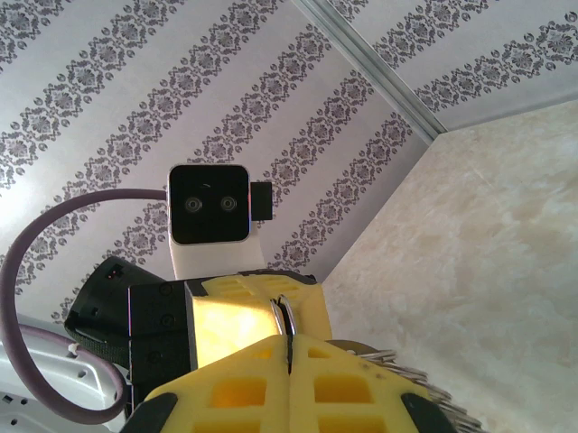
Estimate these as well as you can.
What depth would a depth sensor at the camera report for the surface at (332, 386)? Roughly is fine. It's roughly 3 inches from the lens.
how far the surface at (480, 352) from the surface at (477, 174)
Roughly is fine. Just about 12 inches.
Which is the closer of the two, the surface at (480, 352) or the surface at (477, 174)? Looks like the surface at (480, 352).
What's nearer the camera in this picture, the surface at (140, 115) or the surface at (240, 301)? The surface at (240, 301) is closer.
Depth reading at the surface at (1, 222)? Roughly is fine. Its depth is about 25 inches.
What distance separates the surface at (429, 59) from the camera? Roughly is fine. The surface at (429, 59) sits about 27 inches away.
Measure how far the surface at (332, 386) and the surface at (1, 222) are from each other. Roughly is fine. Approximately 31 inches.
